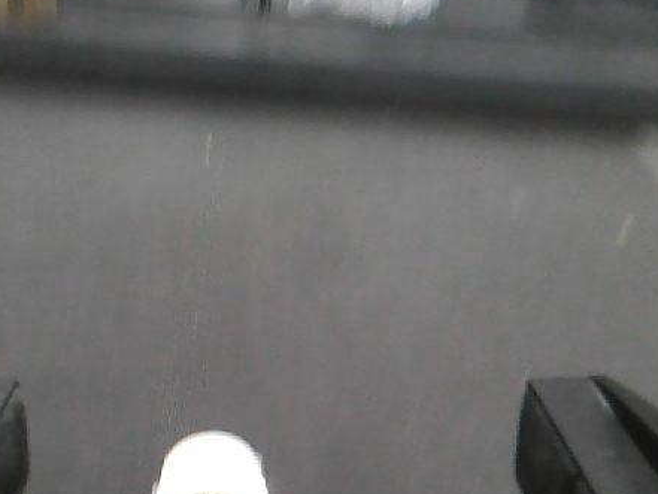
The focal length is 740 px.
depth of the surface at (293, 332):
54.9cm
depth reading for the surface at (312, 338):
54.6cm
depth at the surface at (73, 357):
49.8cm
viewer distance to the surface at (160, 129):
78.9cm
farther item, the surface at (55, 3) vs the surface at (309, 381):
The surface at (55, 3)
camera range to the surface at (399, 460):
46.6cm
